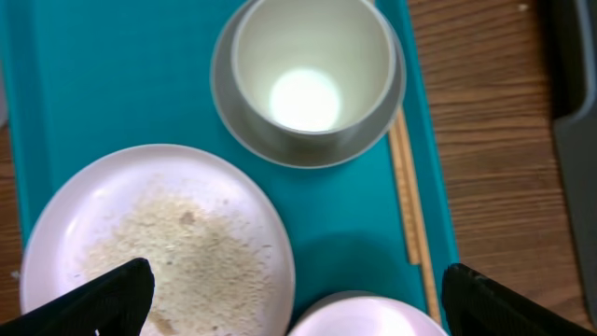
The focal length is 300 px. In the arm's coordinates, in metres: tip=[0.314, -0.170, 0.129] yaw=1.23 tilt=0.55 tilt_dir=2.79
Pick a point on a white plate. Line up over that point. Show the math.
White plate: at (150, 168)
Spot straight below the gripper: (296, 229)
Error right in the image ≈ -0.109 m
Error up in the image ≈ 0.044 m
Image right, in the arm's axes = (cos(yaw), sin(yaw)) = (cos(1.23), sin(1.23)) = (0.334, 0.942)
Image up, in the arm's axes = (-sin(yaw), cos(yaw)) = (-0.942, 0.334)
Move = error right × image right + error up × image up = -0.109 × (0.334, 0.942) + 0.044 × (-0.942, 0.334) = (-0.078, -0.088) m
New position = tip + move = (0.314, -0.170) + (-0.078, -0.088) = (0.236, -0.258) m
Length of the move = √((-0.078)² + (-0.088)²) = 0.118 m
Lined up before the move (within 0.02 m)? 0.118 ≥ 0.02, so no
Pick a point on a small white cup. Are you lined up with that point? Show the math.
Small white cup: at (310, 83)
Spot straight below the gripper: (296, 229)
Error right in the image ≈ 0.009 m
Error up in the image ≈ 0.108 m
Image right, in the arm's axes = (cos(yaw), sin(yaw)) = (cos(1.23), sin(1.23)) = (0.334, 0.942)
Image up, in the arm's axes = (-sin(yaw), cos(yaw)) = (-0.942, 0.334)
Move = error right × image right + error up × image up = 0.009 × (0.334, 0.942) + 0.108 × (-0.942, 0.334) = (-0.099, 0.045) m
New position = tip + move = (0.314, -0.170) + (-0.099, 0.045) = (0.215, -0.125) m
Length of the move = √((-0.099)² + 0.045²) = 0.109 m
Lined up (within 0.02 m)? 0.109 ≥ 0.02, so no
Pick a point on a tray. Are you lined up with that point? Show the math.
Tray: at (106, 59)
Spot straight below the gripper: (296, 229)
Error right in the image ≈ -0.151 m
Error up in the image ≈ 0.131 m
Image right, in the arm's axes = (cos(yaw), sin(yaw)) = (cos(1.23), sin(1.23)) = (0.334, 0.942)
Image up, in the arm's axes = (-sin(yaw), cos(yaw)) = (-0.942, 0.334)
Move = error right × image right + error up × image up = -0.151 × (0.334, 0.942) + 0.131 × (-0.942, 0.334) = (-0.174, -0.098) m
New position = tip + move = (0.314, -0.170) + (-0.174, -0.098) = (0.140, -0.268) m
Length of the move = √((-0.174)² + (-0.098)²) = 0.200 m
Lined up (within 0.02 m)? 0.200 ≥ 0.02, so no
